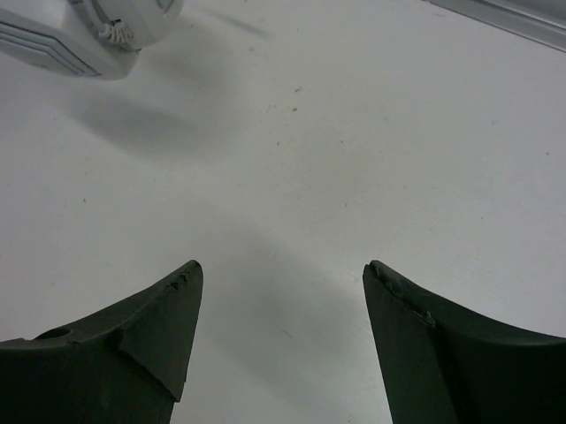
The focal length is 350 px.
1. Tell me how far into the scene pixel [234, 361] sits, measured from the camera.
13.6 in
2. Is the separation between pixel [194, 316] and the camera under 7 in?
Yes
3. Guess how far pixel [384, 296] is from the lens.
4.7 in
4. Could you estimate how far pixel [450, 234] is from the camera?
13.7 in
